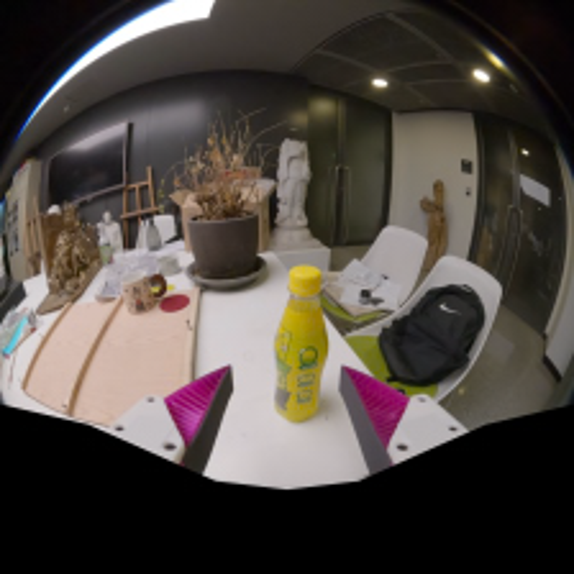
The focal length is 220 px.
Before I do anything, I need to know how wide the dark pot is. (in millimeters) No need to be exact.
195 mm

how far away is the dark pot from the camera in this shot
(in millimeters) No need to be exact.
607 mm

